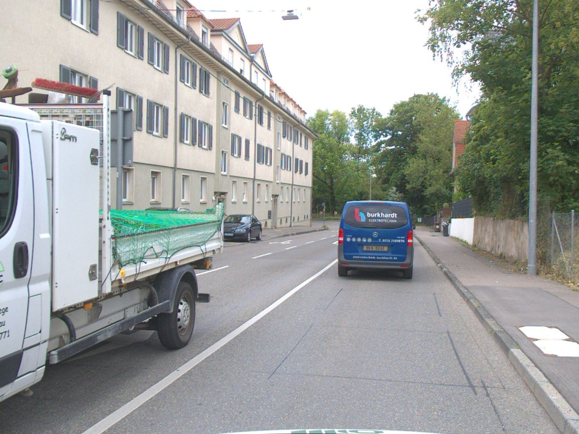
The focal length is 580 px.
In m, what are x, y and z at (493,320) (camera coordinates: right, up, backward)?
(2.84, -1.38, -8.10)

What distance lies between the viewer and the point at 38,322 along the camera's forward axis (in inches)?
153

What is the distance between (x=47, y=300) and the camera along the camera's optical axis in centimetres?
405

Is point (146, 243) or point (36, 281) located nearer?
point (36, 281)

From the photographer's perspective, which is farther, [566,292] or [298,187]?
[298,187]

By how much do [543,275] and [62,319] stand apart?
12.9 meters

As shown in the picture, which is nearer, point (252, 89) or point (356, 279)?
point (356, 279)

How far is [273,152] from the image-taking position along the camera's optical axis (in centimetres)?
5142

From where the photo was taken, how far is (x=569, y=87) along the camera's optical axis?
16.4 m

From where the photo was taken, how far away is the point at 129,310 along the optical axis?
597 cm

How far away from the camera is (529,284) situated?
12.3 meters

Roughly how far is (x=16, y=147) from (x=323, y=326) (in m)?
5.16

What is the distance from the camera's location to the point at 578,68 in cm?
1499

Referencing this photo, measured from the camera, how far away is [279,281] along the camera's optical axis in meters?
13.2

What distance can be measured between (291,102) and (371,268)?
165 feet

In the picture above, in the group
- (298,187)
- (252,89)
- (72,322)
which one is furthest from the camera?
(298,187)

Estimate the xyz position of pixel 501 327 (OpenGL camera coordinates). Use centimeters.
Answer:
(280, -139, -765)

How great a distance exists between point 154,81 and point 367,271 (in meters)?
16.7

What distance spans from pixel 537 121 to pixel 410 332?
967cm

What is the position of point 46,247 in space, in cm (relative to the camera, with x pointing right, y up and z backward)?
(-163, -20, -398)

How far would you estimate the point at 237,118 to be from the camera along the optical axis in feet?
131

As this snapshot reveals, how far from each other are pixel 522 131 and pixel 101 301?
14.0m

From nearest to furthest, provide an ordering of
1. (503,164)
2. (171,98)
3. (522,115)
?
(522,115)
(503,164)
(171,98)
